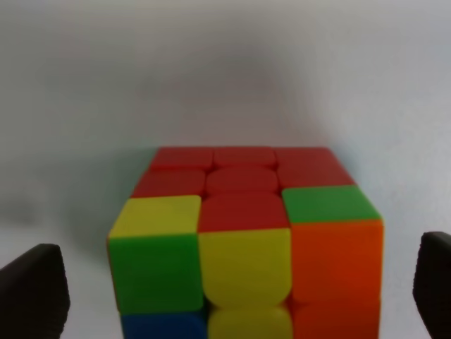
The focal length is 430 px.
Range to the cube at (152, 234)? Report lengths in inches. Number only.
3.3
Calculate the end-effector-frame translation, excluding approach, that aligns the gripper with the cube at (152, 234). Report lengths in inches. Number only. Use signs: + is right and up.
-0.7, +1.1
